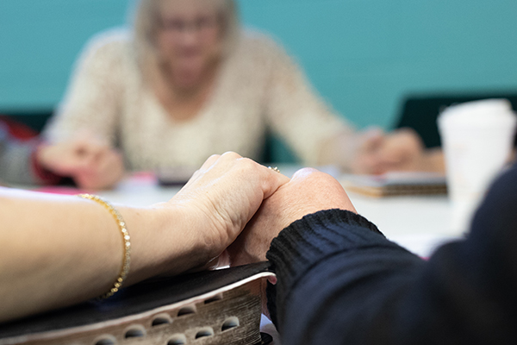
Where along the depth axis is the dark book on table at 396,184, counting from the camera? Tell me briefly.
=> About 3.1 ft from the camera.
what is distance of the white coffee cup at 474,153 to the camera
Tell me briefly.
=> Maybe 2.4 ft.
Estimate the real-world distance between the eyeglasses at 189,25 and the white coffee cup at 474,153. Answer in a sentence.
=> That's roughly 3.0 ft.
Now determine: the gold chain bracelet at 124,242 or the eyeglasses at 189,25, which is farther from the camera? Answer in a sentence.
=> The eyeglasses lie farther out.
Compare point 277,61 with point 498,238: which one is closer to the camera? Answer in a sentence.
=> Point 498,238 sits closer.
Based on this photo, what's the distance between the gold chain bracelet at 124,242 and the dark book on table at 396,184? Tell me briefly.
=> Around 1.9 ft.
